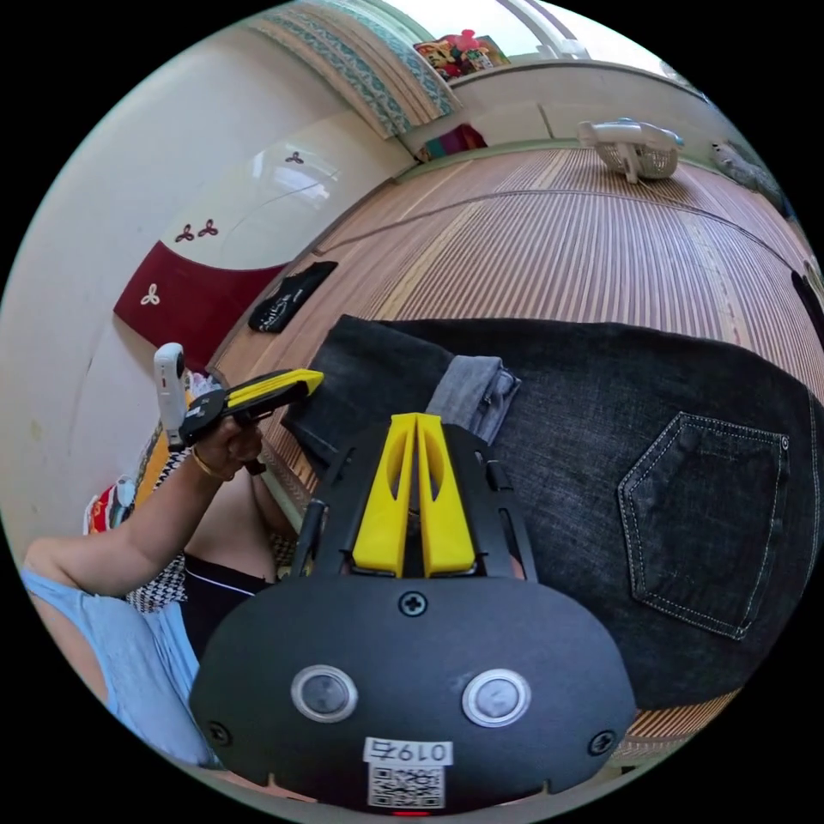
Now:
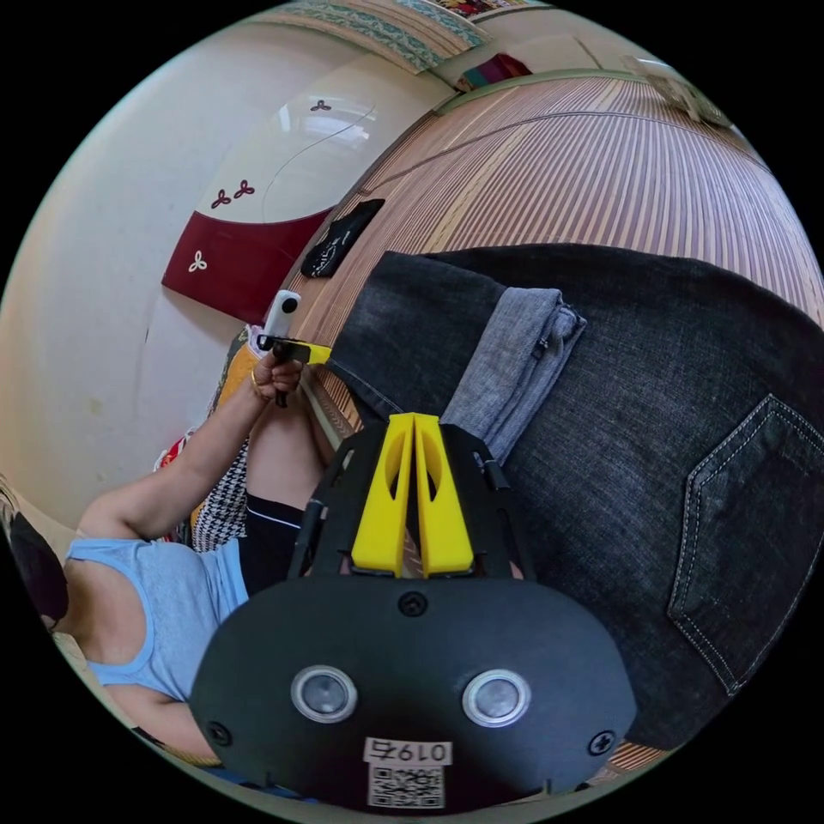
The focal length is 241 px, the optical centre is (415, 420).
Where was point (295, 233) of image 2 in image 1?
[247, 283]
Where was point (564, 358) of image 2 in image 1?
[504, 411]
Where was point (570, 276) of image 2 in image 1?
[506, 345]
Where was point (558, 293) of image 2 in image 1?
[499, 360]
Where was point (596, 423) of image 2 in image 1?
[535, 460]
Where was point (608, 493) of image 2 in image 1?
[554, 512]
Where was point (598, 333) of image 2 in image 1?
[531, 389]
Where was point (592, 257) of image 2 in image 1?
[524, 328]
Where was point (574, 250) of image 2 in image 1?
[510, 323]
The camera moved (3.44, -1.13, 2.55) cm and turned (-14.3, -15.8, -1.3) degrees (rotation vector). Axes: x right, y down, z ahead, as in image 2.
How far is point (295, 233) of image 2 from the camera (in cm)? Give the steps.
In image 1: (247, 283)
Lens distortion: too large to triangulate
Estimated depth ≈ 108.5 cm
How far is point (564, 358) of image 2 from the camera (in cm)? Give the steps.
In image 1: (504, 411)
Lens distortion: too large to triangulate
Estimated depth ≈ 19.6 cm
